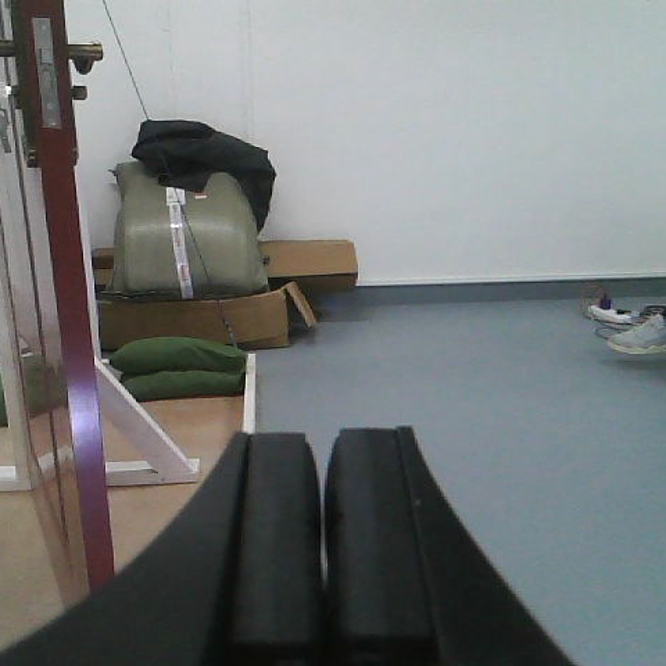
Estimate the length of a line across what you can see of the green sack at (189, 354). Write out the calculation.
Physical span ≈ 44.8 cm
Endpoints: (111, 357), (246, 353)
Span in the image = √((246 − 111)² + (357 − 353)²) = 135 px
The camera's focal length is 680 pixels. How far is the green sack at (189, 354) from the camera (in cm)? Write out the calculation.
Distance = focal length × physical span / span in the image = 680 × 44.8 / 135 = 225.7 cm
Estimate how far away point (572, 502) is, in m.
1.735
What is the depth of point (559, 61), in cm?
310.5
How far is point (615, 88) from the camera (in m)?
3.161
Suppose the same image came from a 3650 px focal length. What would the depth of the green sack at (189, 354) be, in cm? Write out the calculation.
Distance = focal length × physical span / span in the image = 3650 × 44.8 / 135 = 1211.3 cm
